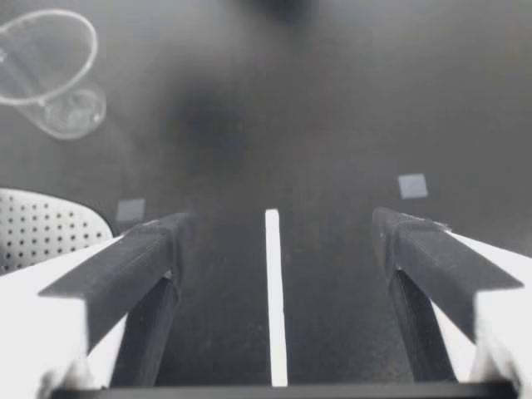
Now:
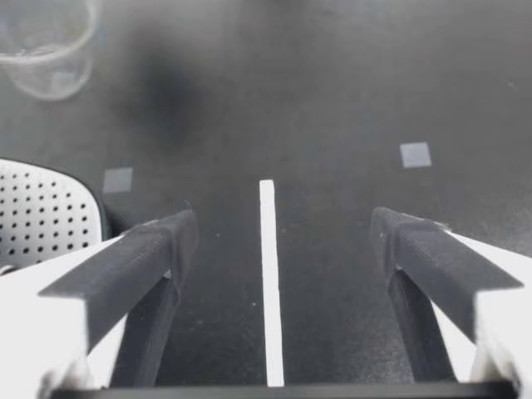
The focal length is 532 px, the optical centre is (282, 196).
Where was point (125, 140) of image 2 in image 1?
[138, 172]
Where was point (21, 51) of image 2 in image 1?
[41, 91]
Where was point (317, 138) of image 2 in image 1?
[319, 169]
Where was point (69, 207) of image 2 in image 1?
[85, 236]
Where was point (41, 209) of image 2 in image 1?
[59, 238]
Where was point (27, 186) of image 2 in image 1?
[46, 216]
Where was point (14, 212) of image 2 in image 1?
[33, 241]
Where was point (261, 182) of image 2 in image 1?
[266, 212]
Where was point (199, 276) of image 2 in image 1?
[207, 301]
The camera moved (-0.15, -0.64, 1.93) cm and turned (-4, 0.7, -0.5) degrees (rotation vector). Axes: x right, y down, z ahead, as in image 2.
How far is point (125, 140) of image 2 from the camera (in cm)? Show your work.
Same point in image 1: (138, 172)
Lens distortion: small
With the camera's turn undone = (138, 172) rotated by (4, -0.7, 0.5) degrees = (131, 133)
Parallax in y = 133 - 140 = -7 px, too small to triangulate
Depth: about 39.1 cm
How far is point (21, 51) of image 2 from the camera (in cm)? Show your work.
Same point in image 1: (41, 91)
Lens distortion: small
With the camera's turn undone = (41, 91) rotated by (4, -0.7, 0.5) degrees = (30, 49)
Parallax in x = 30 - 21 = 9 px, too small to triangulate
Depth: about 43.5 cm
